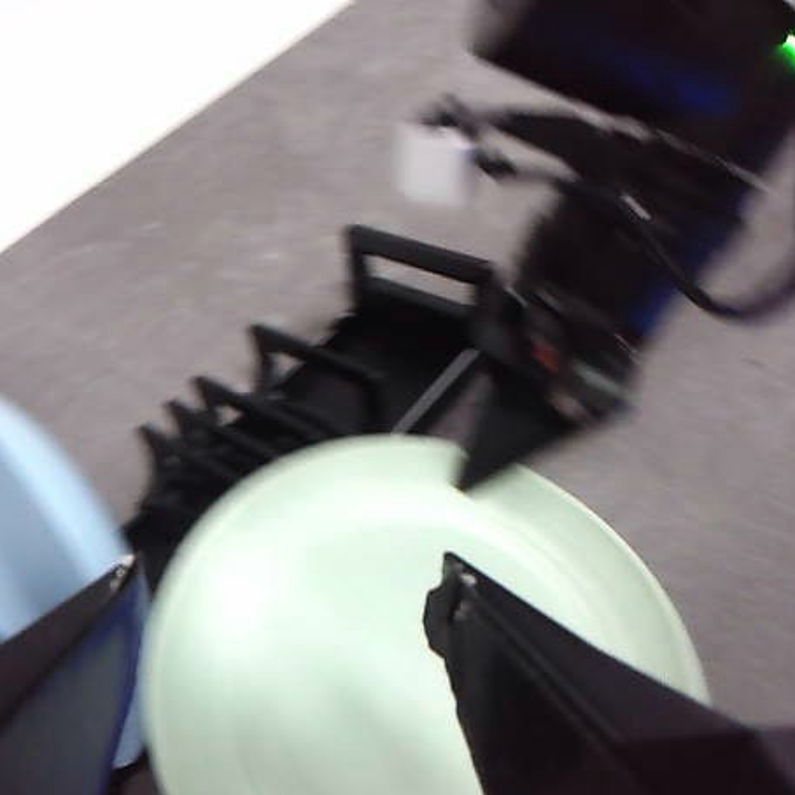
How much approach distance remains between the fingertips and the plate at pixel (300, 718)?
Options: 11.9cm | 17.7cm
11.9cm
